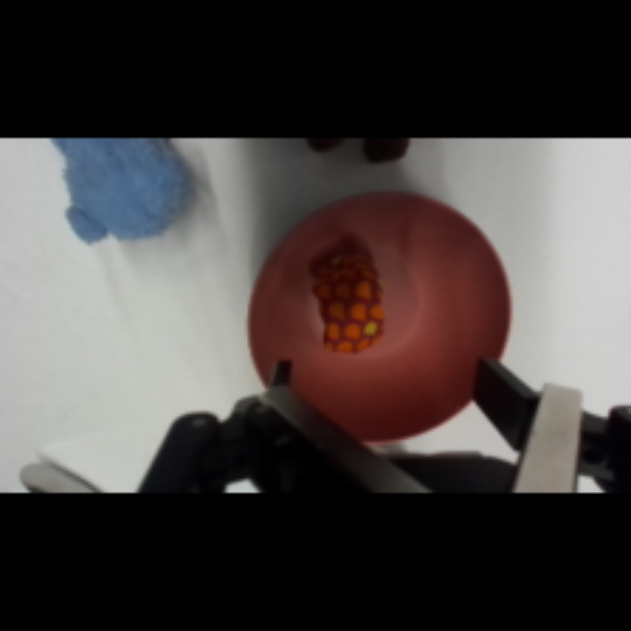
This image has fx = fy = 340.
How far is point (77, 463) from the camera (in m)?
0.318
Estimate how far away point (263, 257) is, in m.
0.266
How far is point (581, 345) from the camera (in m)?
0.297
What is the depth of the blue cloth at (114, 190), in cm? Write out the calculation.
True span ~ 6.6 cm
Opposite edges: (71, 190), (190, 190)
Span in pixels = 190 - 71 = 119 px
Depth = focal length * true span / span in pixels = 340 * 6.6 / 119 = 18.9 cm
